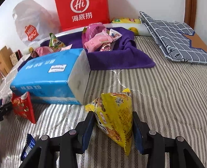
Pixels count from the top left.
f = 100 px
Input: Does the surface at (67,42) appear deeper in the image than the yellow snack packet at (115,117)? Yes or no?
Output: Yes.
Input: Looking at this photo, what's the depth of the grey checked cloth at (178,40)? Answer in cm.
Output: 23.0 cm, roughly.
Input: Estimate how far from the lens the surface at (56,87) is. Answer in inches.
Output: The camera is 4.4 in from the surface at (56,87).
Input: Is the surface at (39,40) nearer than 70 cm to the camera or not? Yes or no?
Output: Yes.
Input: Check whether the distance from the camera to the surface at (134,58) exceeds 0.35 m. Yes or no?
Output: No.
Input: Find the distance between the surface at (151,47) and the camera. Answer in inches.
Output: It's about 10.0 in away.
